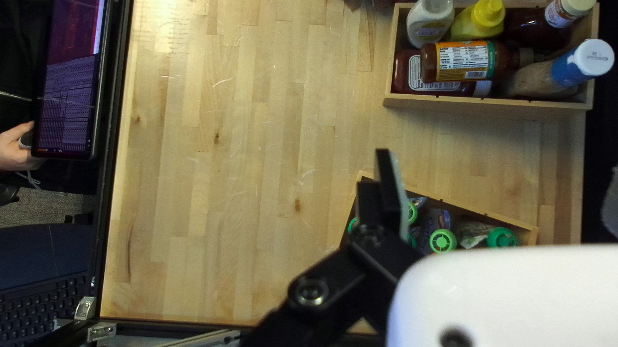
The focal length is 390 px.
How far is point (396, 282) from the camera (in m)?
0.098
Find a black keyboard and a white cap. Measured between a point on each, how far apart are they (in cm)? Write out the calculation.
Black keyboard: at (40, 302), depth ~ 80.2 cm
White cap: at (593, 56), depth ~ 42.8 cm
Offset across the image ~ 98.9 cm
Depth offset = 80.2 - 42.8 = 37.4 cm
Distance = sqrt(offset across the image**2 + depth offset**2) = sqrt(98.9**2 + 37.4**2) = 105.7 cm
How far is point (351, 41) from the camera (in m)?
0.651
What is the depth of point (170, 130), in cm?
64.4
